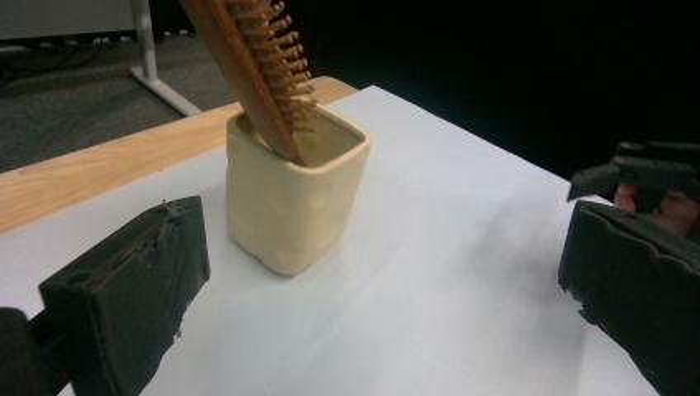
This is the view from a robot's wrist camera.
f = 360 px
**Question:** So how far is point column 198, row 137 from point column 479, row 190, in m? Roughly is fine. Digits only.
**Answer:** 0.35

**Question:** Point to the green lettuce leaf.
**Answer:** not in this picture

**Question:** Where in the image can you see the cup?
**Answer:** column 291, row 198

